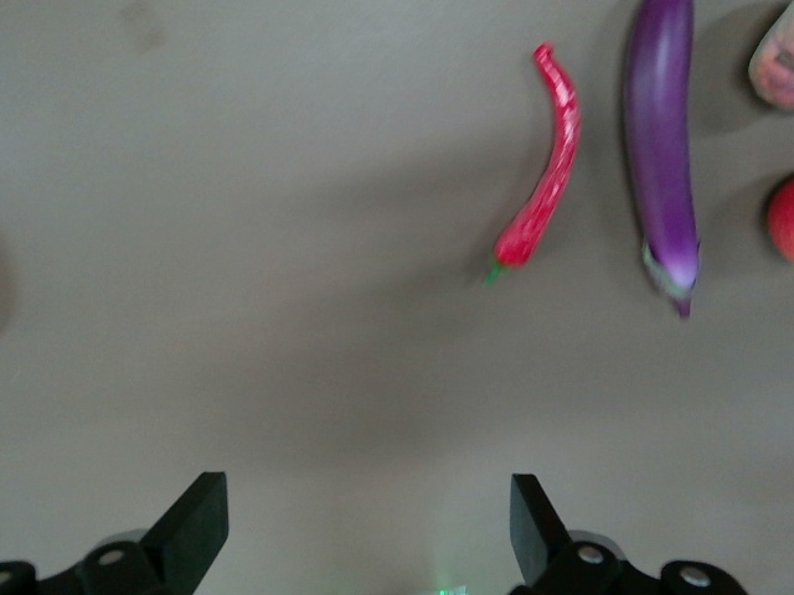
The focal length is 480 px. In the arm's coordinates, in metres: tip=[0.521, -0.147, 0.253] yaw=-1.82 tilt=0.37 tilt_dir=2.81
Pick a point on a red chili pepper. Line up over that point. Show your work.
Red chili pepper: at (516, 244)
Spot straight below the gripper: (396, 241)
Error right in the picture ≈ 0.094 m
Error up in the picture ≈ 0.003 m
Picture right, in the arm's axes = (cos(yaw), sin(yaw)) = (cos(-1.82), sin(-1.82)) = (-0.247, -0.969)
Picture up, in the arm's axes = (-sin(yaw), cos(yaw)) = (0.969, -0.247)
Move = error right × picture right + error up × picture up = 0.094 × (-0.247, -0.969) + 0.003 × (0.969, -0.247) = (-0.020, -0.092) m
Goal = tip + move = (0.521, -0.147) + (-0.020, -0.092) = (0.501, -0.239) m
Distance to move = √((-0.020)² + (-0.092)²) = 0.094 m
Lined up already (within 0.02 m)? 0.094 ≥ 0.02, so no
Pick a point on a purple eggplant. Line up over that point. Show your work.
Purple eggplant: at (660, 48)
Spot straight below the gripper: (396, 241)
Error right in the picture ≈ 0.173 m
Error up in the picture ≈ 0.137 m
Picture right, in the arm's axes = (cos(yaw), sin(yaw)) = (cos(-1.82), sin(-1.82)) = (-0.247, -0.969)
Picture up, in the arm's axes = (-sin(yaw), cos(yaw)) = (0.969, -0.247)
Move = error right × picture right + error up × picture up = 0.173 × (-0.247, -0.969) + 0.137 × (0.969, -0.247) = (0.090, -0.201) m
Goal = tip + move = (0.521, -0.147) + (0.090, -0.201) = (0.611, -0.348) m
Distance to move = √(0.090² + (-0.201)²) = 0.220 m
Lined up already (within 0.02 m)? 0.220 ≥ 0.02, so no
